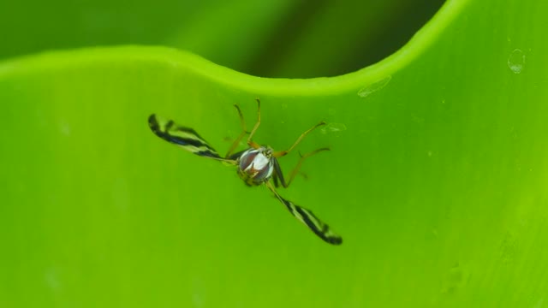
At its longest, the fruit fly at (249, 163) measures roughly 12 mm.
In camera coordinates, the fruit fly at (249, 163) has a depth of 73 mm.
